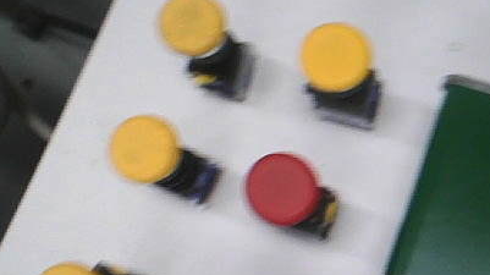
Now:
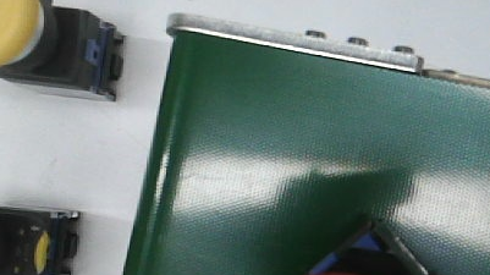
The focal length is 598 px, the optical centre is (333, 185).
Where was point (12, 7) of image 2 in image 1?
[361, 60]
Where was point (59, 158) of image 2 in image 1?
[326, 162]
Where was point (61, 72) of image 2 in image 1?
[358, 104]
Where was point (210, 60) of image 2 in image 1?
[471, 103]
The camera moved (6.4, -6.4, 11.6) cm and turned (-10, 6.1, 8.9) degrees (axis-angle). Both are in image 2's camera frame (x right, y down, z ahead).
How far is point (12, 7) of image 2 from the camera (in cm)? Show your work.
Match in image 1: (361, 60)
Lens distortion: small
With the camera's turn undone = (361, 60) rotated by (10, -6.1, -8.9) degrees = (268, -52)
Shift in x = 268 - 12 = 256 px
Pixels from centre = 268 - 333 = -65 px
Depth = (focal length * move right - pixels from centre * move ahead) / shift = (598 * 6.4 - (-65) * 11.6) / 256 = (3827.2 - (-754)) / 256 = 4581.2 / 256 = 17.9 cm
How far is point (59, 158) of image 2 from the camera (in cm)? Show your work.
Match in image 1: (326, 162)
Lens distortion: small
With the camera's turn undone = (326, 162) rotated by (10, -6.1, -8.9) degrees = (249, 62)
Shift in x = 249 - 59 = 190 px
Pixels from centre = 249 - 333 = -84 px
Depth = (focal length * move right - pixels from centre * move ahead) / shift = (598 * 6.4 - (-84) * 11.6) / 190 = (3827.2 - (-974.4)) / 190 = 4801.6 / 190 = 25.3 cm
